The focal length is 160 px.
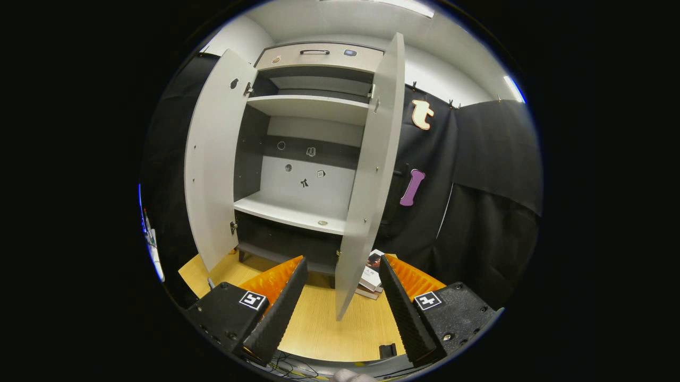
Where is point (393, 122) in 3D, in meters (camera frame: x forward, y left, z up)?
(0.198, -0.079, 0.136)

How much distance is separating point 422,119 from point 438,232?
1.021 meters

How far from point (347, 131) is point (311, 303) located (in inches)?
34.50

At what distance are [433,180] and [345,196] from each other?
2.295 feet

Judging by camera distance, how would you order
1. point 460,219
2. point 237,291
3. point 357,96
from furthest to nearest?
point 460,219, point 357,96, point 237,291

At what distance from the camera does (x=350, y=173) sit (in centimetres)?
76.1

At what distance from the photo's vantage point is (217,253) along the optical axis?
45.3cm

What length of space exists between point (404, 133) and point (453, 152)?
0.452 metres

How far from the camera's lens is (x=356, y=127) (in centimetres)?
67.9

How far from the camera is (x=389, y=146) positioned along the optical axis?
0.207 metres

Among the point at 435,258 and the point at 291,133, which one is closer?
the point at 291,133

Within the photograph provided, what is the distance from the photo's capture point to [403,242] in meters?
1.180

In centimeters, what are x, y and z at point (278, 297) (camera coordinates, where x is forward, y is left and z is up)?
(8.0, 4.0, -6.9)

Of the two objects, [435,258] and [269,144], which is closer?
[269,144]

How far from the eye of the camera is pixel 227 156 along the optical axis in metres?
0.442

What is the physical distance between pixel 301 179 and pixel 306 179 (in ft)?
0.089

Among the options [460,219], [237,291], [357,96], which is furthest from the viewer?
[460,219]

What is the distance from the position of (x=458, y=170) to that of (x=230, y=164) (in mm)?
1390

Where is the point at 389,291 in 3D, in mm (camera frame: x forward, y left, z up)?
(106, -40, -80)

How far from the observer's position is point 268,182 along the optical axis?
0.780m

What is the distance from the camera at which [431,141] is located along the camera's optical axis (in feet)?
3.000

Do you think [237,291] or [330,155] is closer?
[237,291]

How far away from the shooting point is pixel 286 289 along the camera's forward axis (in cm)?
9.2
